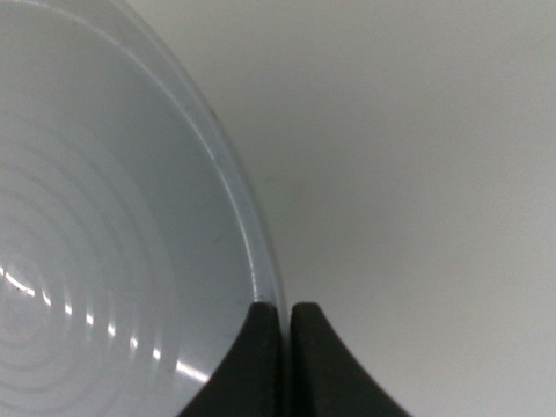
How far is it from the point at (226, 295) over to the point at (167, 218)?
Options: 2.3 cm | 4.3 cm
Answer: 2.3 cm
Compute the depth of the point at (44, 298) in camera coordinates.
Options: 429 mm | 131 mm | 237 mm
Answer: 131 mm
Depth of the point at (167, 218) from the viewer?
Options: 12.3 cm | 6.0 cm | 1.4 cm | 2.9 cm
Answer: 12.3 cm
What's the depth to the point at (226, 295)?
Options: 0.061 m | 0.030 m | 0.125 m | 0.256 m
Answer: 0.125 m
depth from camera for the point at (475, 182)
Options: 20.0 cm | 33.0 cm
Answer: 20.0 cm
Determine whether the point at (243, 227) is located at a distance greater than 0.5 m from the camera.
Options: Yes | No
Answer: No
